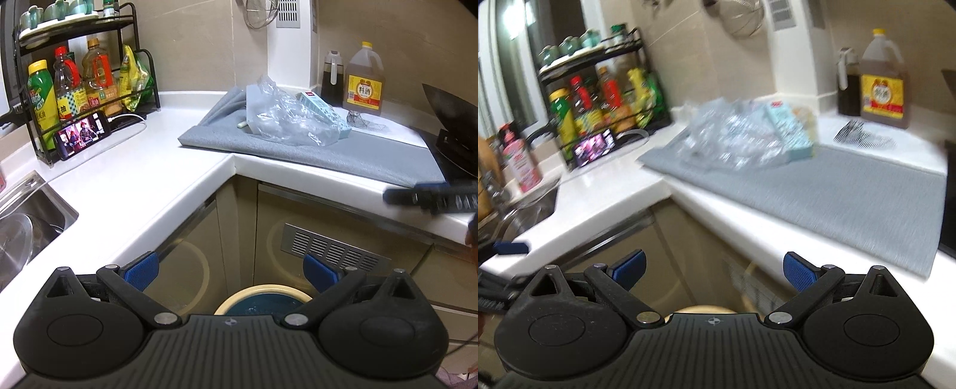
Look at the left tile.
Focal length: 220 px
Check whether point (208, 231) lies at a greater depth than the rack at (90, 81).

no

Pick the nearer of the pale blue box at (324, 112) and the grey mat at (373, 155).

Looks like the grey mat.

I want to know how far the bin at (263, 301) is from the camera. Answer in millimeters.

I'd say 539 millimeters.

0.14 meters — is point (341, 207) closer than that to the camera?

no

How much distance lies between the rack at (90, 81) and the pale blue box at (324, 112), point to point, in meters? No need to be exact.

Straight line: 0.61 meters.

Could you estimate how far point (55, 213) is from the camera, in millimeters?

280 millimeters, roughly.

